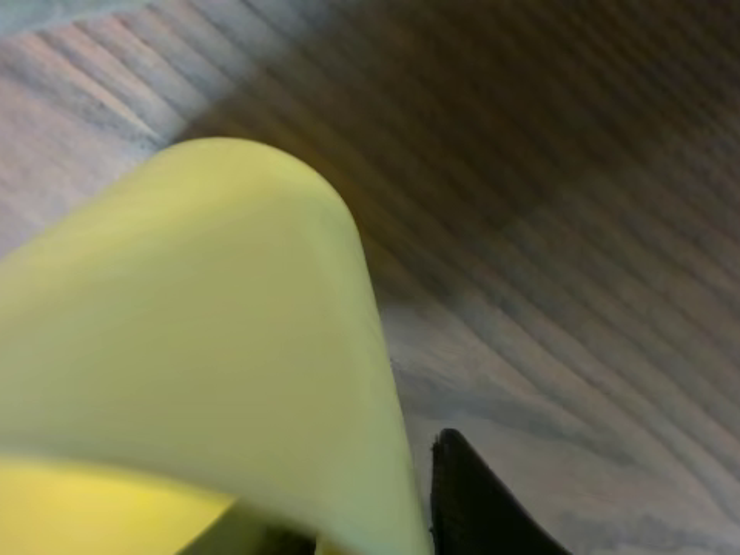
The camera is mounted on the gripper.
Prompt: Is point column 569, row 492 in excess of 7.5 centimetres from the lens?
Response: Yes.

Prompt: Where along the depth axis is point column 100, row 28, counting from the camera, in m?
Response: 0.105 metres.

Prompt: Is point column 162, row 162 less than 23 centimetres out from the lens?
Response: Yes.

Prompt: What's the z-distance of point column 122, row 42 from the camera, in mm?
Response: 106 millimetres.

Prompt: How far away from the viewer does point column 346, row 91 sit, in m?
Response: 0.107 metres.

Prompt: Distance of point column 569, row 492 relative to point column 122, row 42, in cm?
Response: 17.0 centimetres.

